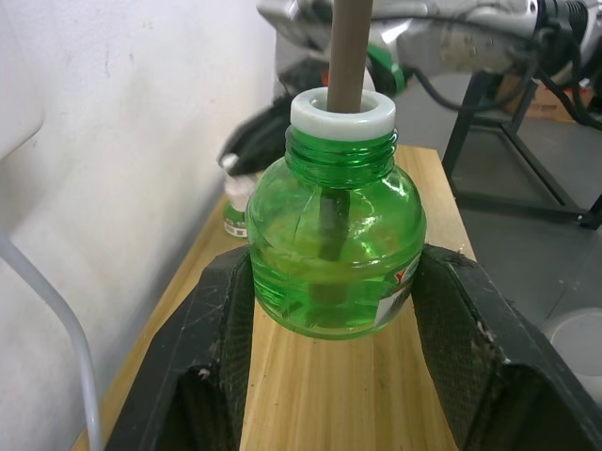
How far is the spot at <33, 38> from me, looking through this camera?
7.6in
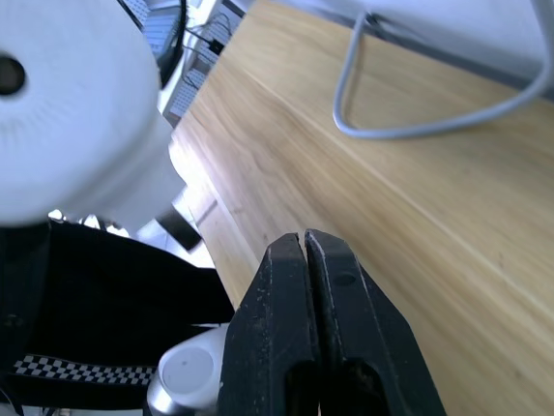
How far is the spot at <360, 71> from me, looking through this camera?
13.8in
